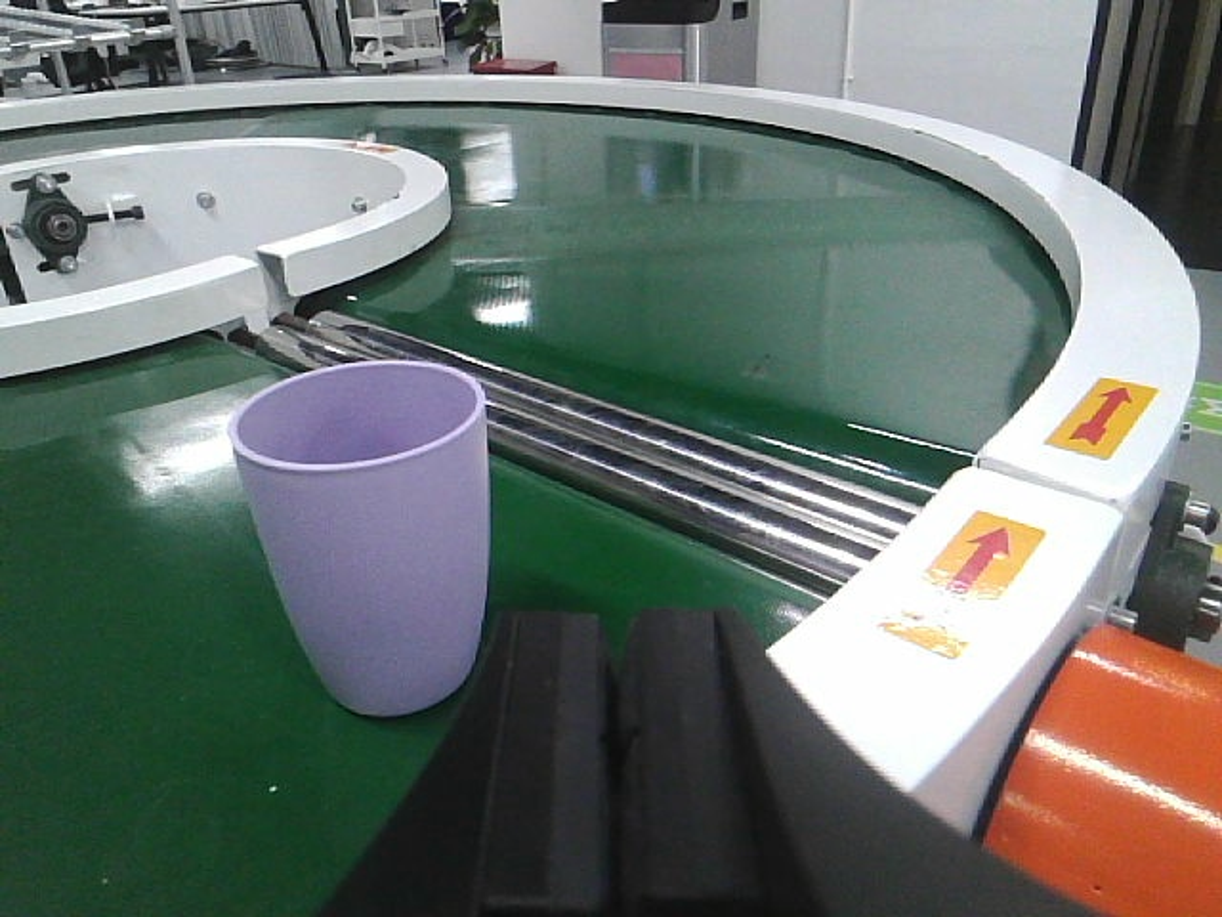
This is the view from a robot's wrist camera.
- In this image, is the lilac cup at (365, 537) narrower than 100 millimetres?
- yes
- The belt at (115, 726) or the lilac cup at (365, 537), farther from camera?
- the belt
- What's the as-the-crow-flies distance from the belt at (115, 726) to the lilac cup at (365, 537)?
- roughly 12.5 centimetres
